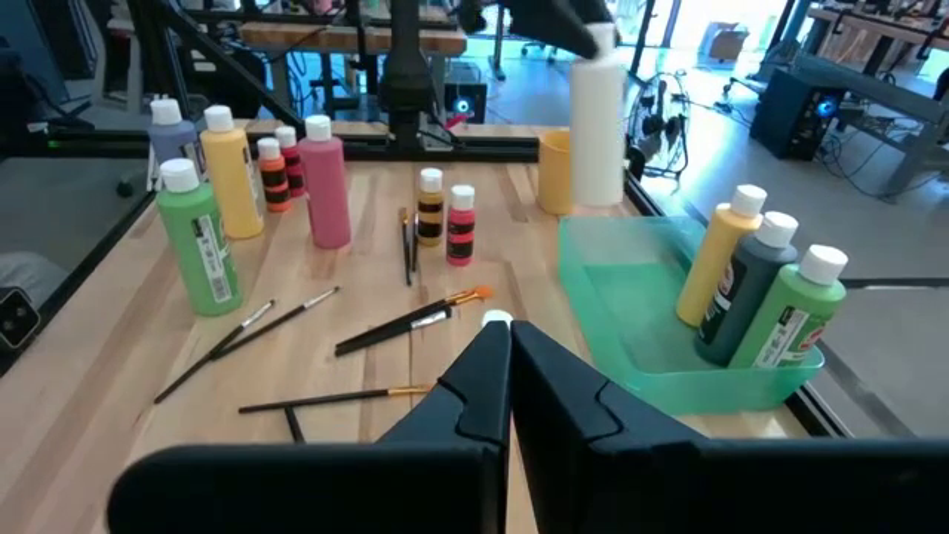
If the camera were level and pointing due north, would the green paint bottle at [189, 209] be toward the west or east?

West

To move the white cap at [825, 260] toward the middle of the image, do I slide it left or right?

Left

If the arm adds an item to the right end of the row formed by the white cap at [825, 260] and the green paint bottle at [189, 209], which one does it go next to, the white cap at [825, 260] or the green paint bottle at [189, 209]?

The white cap

